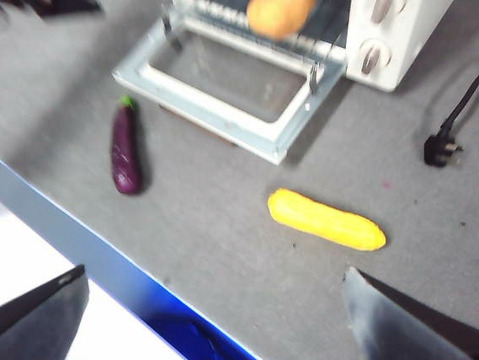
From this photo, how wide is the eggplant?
0.033 m
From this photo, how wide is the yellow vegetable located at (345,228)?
0.034 m
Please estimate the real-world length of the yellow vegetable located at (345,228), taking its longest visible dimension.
0.134 m
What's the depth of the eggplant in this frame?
0.504 m
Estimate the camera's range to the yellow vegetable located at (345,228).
0.412 m
